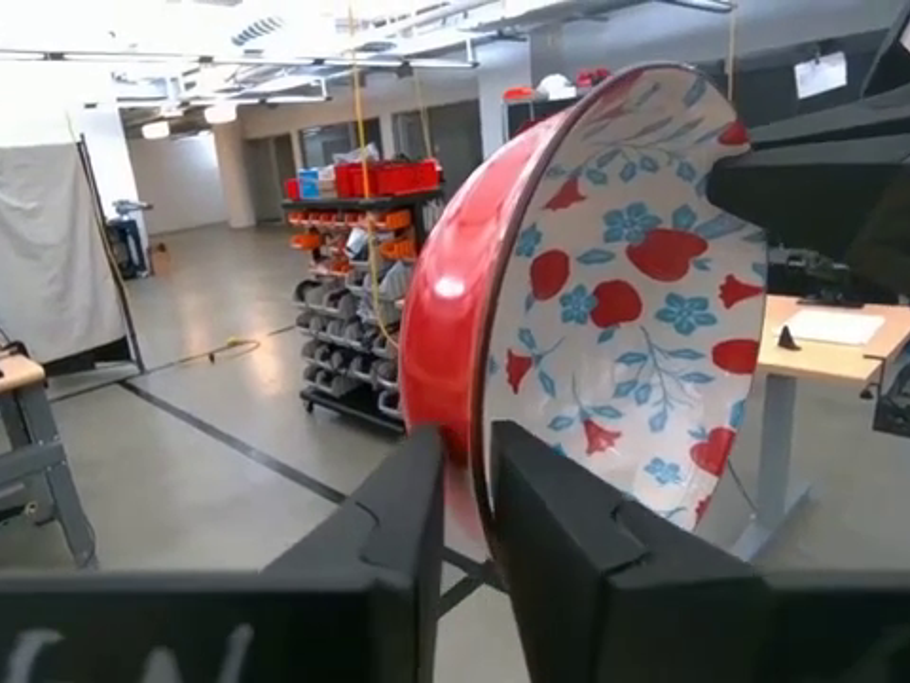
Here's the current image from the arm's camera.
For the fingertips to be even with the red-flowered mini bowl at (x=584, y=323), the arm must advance 6 cm.
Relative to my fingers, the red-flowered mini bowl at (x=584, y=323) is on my right.
